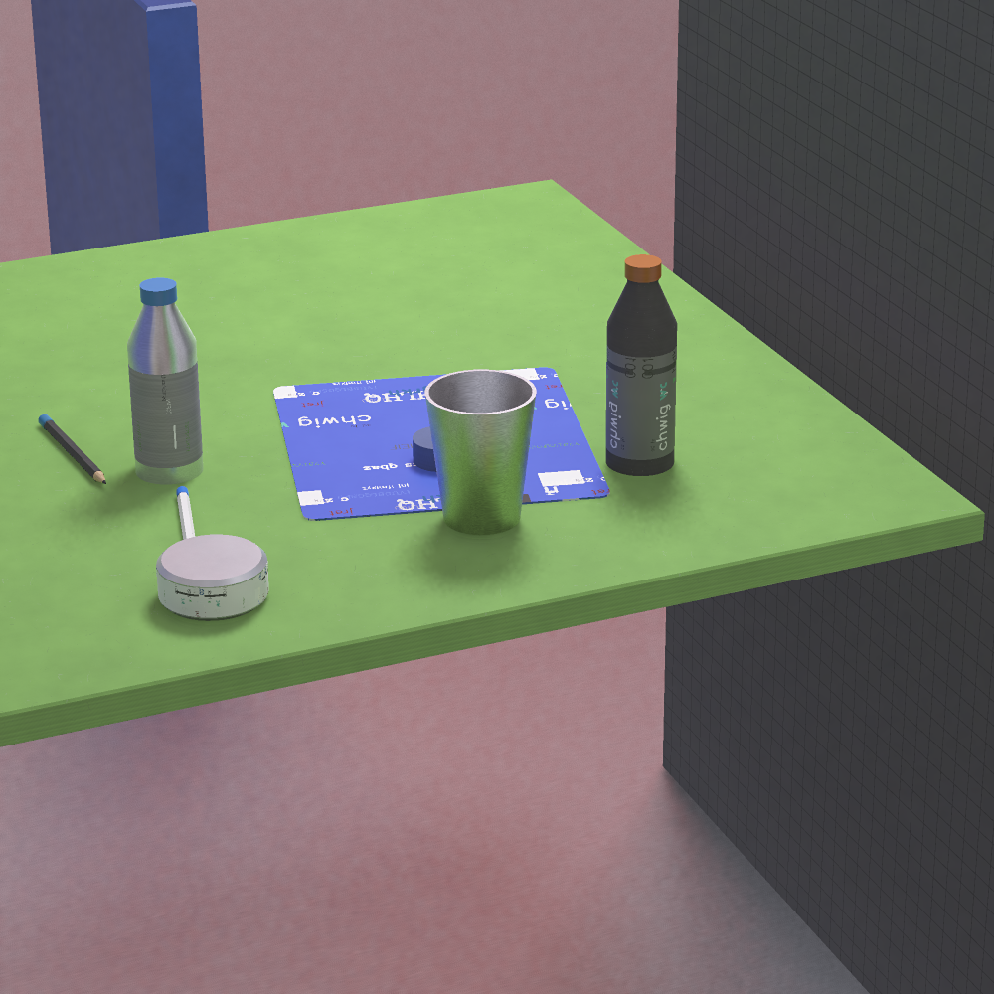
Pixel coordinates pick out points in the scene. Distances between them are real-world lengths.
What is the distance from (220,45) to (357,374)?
360.1 centimetres

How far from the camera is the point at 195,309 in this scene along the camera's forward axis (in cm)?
276.6

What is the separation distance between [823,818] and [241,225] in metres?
2.343

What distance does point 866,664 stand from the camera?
294.3cm

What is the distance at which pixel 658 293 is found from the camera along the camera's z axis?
2.379 metres

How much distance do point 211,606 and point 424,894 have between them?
1.116 m

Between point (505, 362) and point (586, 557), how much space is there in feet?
1.291

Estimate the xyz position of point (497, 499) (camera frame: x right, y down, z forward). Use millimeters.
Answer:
(0, 2, 2315)

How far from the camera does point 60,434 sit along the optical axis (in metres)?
2.489

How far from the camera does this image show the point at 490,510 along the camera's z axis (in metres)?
2.319

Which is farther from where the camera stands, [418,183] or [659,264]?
[418,183]

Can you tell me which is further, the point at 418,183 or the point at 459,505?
the point at 418,183

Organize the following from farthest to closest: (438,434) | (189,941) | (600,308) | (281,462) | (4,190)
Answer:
(4,190)
(189,941)
(600,308)
(281,462)
(438,434)

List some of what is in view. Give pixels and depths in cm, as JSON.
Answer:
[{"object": "pencil", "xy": [72, 448], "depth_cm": 246.5}, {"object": "can", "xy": [212, 578], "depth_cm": 219.5}]

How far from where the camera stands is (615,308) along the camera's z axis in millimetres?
2391

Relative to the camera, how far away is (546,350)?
8.766ft

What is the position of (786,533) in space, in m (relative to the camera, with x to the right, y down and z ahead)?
(0.233, 0.029, 2.334)

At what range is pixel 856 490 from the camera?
2403 mm
